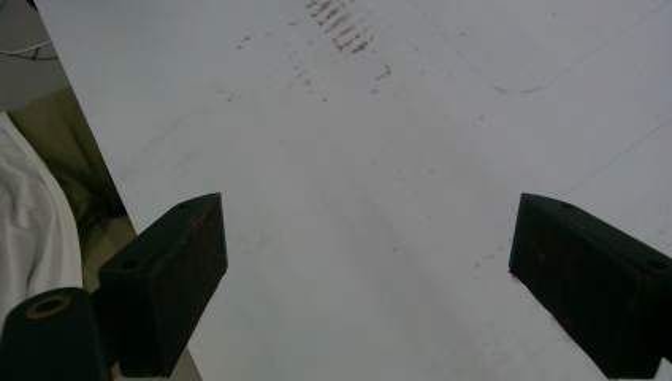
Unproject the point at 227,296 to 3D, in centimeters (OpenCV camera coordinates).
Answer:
(-7.6, 7.4, 24.2)

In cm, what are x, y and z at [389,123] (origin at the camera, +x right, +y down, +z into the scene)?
(4.0, -4.9, 25.4)

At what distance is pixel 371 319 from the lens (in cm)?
22.3

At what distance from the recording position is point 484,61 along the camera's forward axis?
0.26 meters

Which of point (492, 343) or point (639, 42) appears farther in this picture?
point (639, 42)

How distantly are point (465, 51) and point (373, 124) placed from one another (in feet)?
0.29

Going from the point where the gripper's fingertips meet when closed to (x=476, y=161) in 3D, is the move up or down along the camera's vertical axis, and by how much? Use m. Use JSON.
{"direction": "up", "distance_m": 0.027}

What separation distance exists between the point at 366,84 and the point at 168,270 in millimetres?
225

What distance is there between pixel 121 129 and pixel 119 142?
1.1cm

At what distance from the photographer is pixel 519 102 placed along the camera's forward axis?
243mm

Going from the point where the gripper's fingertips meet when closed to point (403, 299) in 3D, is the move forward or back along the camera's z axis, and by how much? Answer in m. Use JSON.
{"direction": "forward", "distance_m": 0.111}

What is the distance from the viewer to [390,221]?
237mm

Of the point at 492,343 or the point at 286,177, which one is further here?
the point at 286,177

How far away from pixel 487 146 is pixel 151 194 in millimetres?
255

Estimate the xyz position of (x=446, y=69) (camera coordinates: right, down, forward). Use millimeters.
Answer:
(83, -91, 258)

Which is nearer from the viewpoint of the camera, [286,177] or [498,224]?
[498,224]

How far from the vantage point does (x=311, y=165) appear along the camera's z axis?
256mm

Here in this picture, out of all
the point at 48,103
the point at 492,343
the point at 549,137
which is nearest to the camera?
the point at 492,343

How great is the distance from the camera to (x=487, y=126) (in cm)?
24.3

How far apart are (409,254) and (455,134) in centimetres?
9.2

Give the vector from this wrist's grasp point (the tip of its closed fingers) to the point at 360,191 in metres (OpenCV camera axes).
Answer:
(0.009, -0.006, 0.133)

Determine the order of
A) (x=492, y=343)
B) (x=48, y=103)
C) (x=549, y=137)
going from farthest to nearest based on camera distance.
(x=48, y=103)
(x=549, y=137)
(x=492, y=343)

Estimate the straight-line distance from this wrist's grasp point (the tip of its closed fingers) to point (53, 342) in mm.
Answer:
81

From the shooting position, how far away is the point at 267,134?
0.877 ft

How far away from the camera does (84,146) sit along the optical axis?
0.43 meters

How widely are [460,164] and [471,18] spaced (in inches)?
4.68

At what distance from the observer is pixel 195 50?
0.975 ft
